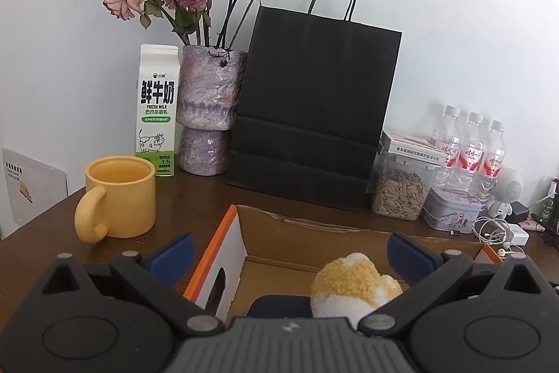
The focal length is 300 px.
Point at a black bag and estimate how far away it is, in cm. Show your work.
Location: (314, 94)
Edge pixels: (245, 70), (387, 100)
Span in the image = √((387 - 245)² + (100 - 70)²) = 145 px
Real span ≈ 24.9 cm
Distance from the camera = focal length · real span / span in the image = 300 · 24.9 / 145 = 51.5 cm
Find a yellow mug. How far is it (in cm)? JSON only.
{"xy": [117, 205], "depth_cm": 30.8}
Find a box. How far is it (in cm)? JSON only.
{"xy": [258, 253], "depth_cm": 34.5}
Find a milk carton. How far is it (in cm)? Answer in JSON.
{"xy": [160, 61], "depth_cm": 45.9}
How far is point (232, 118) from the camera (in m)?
0.541
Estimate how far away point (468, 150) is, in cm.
55.9
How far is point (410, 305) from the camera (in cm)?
6.5
